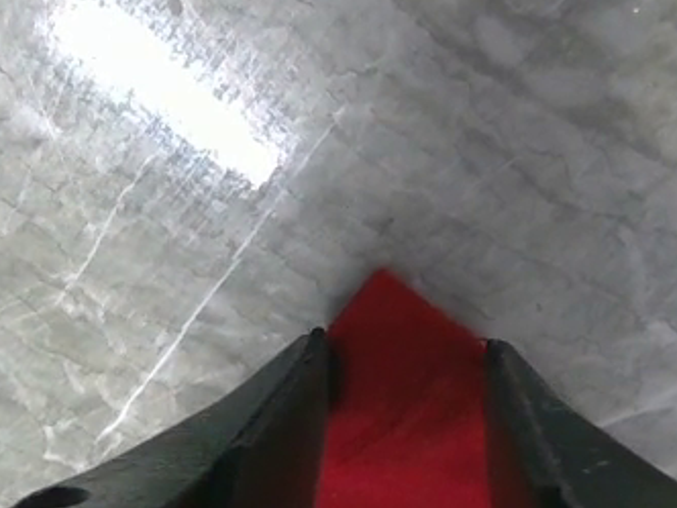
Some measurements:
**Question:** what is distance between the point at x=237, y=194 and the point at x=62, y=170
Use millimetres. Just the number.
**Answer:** 32

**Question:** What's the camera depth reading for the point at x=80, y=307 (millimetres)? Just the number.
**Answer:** 162

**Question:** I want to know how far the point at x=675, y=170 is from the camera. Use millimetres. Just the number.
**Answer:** 138

